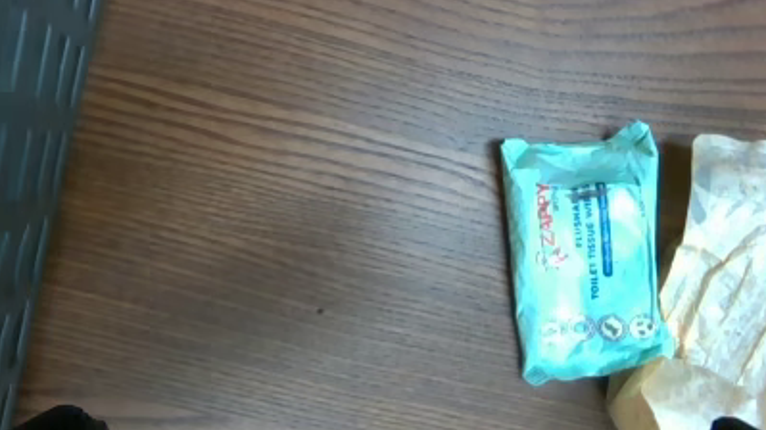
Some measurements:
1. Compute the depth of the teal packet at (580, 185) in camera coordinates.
About 30.6 centimetres
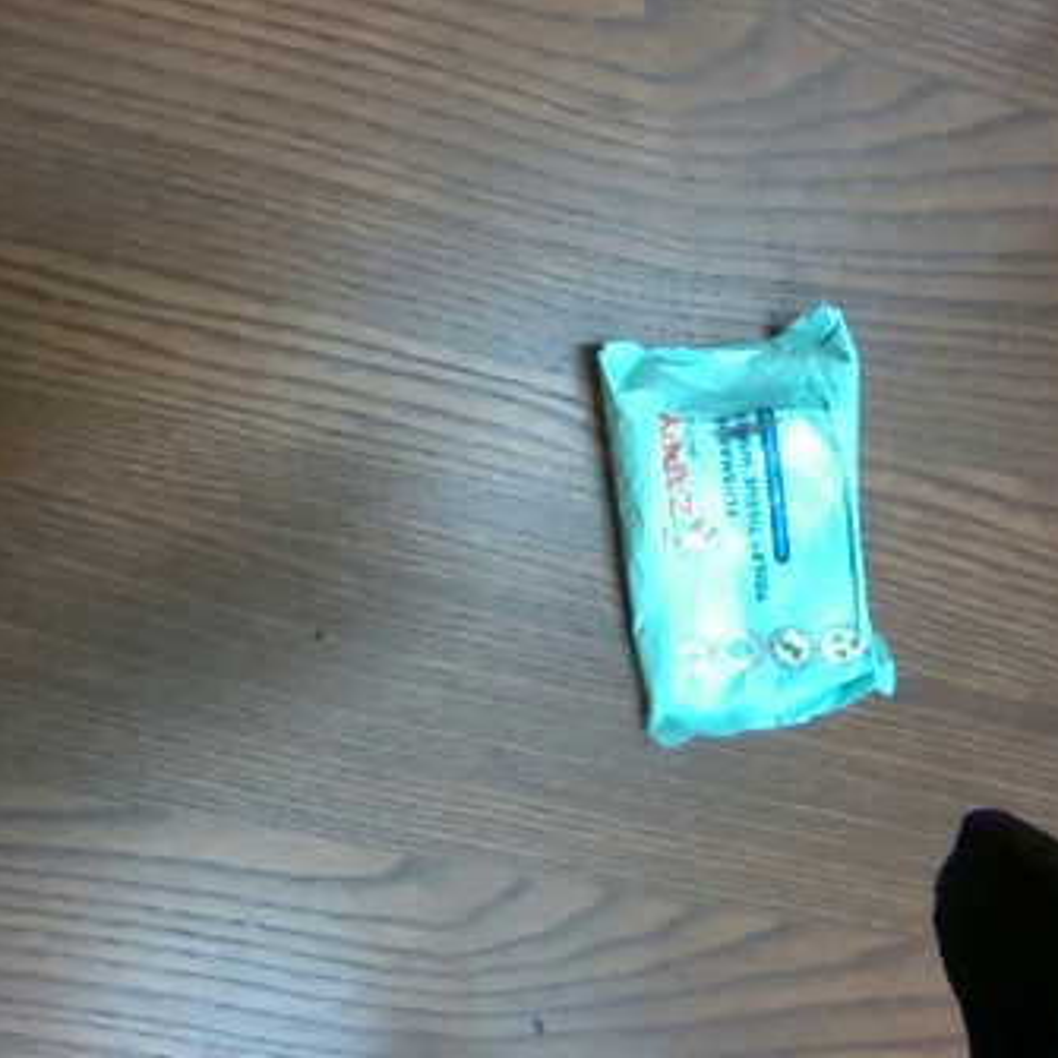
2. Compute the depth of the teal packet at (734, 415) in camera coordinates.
About 31.0 centimetres
